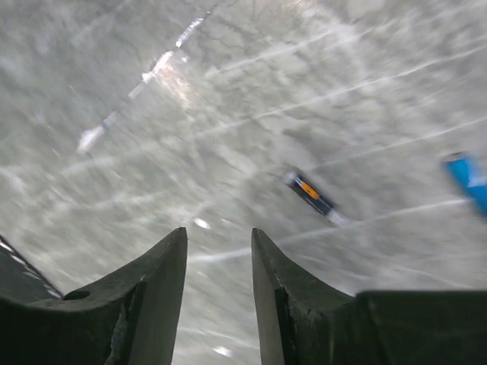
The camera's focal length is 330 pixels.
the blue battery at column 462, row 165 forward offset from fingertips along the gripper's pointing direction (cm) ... 3.4
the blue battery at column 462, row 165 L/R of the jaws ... right
